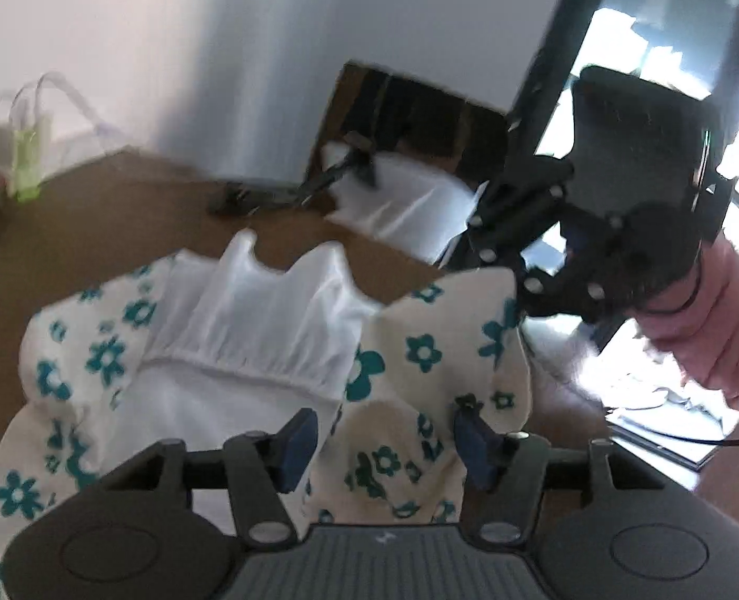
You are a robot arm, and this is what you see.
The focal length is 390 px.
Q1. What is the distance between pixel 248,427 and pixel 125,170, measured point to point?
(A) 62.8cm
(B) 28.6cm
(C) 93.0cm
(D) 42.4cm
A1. D

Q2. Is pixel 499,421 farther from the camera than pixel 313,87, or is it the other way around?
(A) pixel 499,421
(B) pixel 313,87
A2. B

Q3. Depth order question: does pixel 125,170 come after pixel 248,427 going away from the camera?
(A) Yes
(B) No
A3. A

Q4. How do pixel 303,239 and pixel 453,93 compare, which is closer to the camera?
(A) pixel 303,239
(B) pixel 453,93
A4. A

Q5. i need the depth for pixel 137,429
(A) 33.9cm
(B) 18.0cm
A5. B

